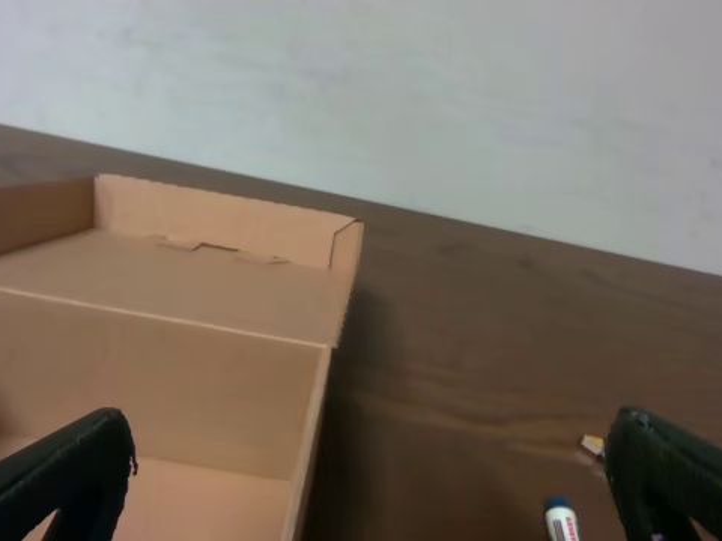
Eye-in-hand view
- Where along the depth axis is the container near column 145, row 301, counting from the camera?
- 24 centimeters
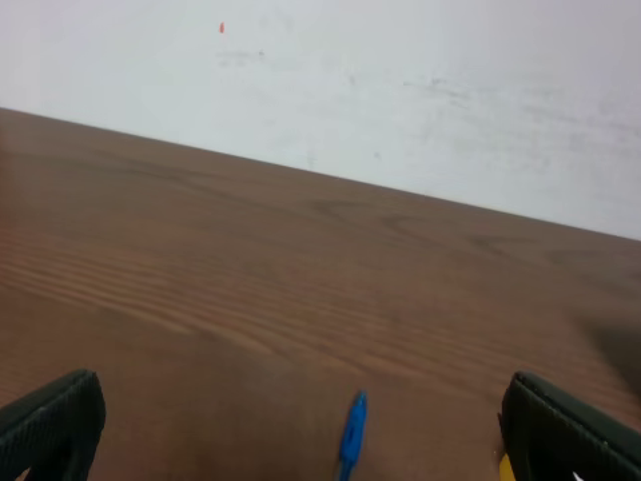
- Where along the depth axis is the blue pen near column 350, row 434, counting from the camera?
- 27 centimeters
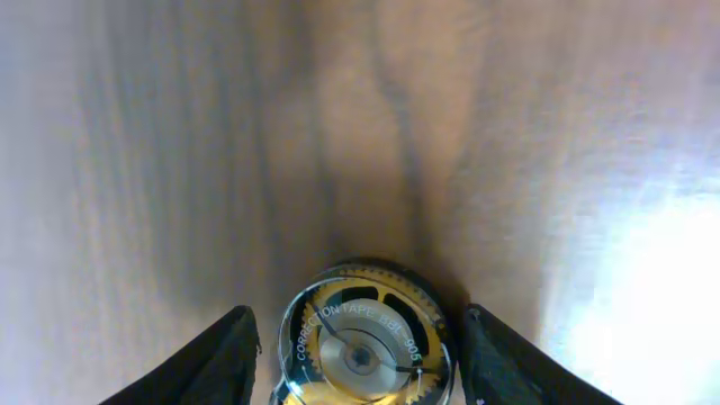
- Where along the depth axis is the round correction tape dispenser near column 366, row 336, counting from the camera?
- 9 centimeters
